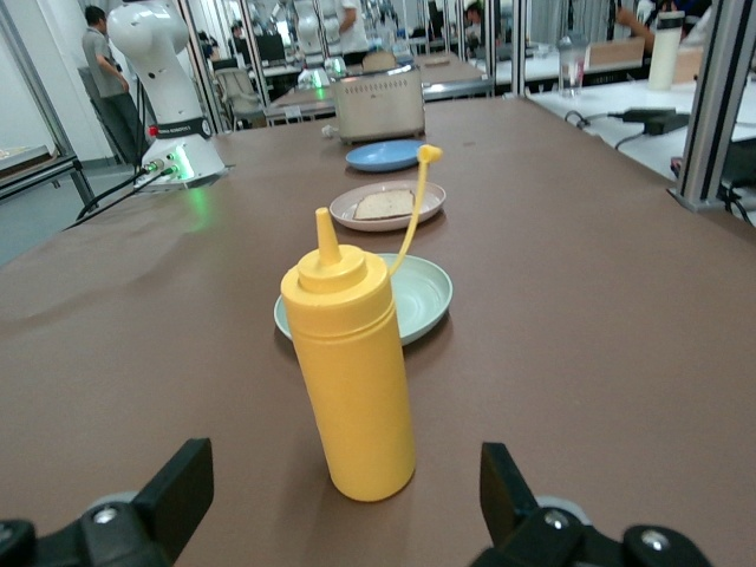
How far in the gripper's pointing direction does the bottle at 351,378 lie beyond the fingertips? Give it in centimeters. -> About 9.2 cm
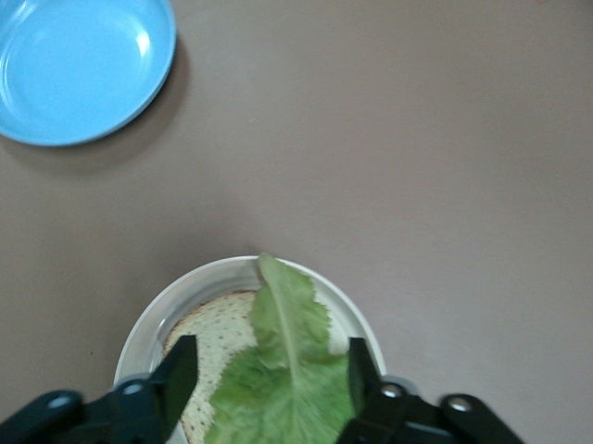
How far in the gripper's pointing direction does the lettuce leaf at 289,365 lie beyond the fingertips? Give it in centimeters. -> About 8.6 cm
